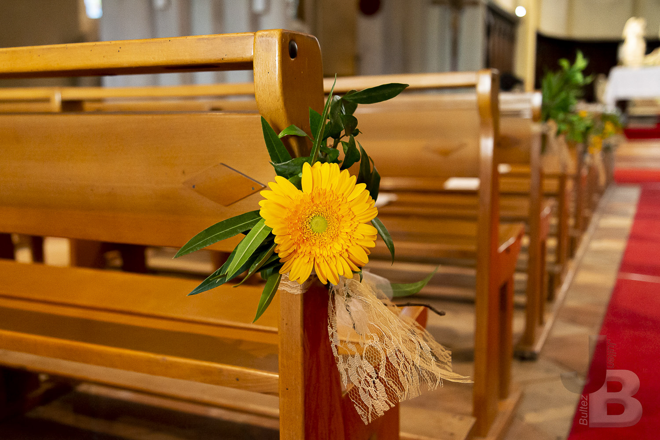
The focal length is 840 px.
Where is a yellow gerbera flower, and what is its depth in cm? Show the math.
Pixel: (320, 223)
Opposite edges: (303, 165), (346, 277)
Span in pixels = sqrt((346 - 303)^2 + (277 - 165)^2) = 120 px
True span: about 10.6 cm
Depth = focal length * true span / span in pixels = 840 * 10.6 / 120 = 74.2 cm
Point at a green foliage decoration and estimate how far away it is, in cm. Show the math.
Pixel: (290, 168)
Opposite edges: (199, 293), (390, 83)
Span in pixels = sqrt((390 - 199)^2 + (293 - 83)^2) = 284 px
True span: about 26.1 cm
Depth = focal length * true span / span in pixels = 840 * 26.1 / 284 = 77.2 cm
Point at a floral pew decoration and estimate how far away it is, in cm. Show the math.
Pixel: (333, 255)
Opposite edges: (262, 117), (394, 402)
Span in pixels = sqrt((394 - 262)^2 + (402 - 117)^2) = 314 px
True span: about 29.0 cm
Depth = focal length * true span / span in pixels = 840 * 29.0 / 314 = 77.6 cm
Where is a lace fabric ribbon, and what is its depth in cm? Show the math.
Pixel: (378, 346)
Opposite edges: (286, 274), (419, 393)
Span in pixels = sqrt((419 - 286)^2 + (393 - 274)^2) = 178 px
True span: about 17.3 cm
Depth = focal length * true span / span in pixels = 840 * 17.3 / 178 = 81.6 cm
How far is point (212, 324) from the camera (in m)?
1.022
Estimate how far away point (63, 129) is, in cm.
93.2
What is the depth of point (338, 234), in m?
0.734
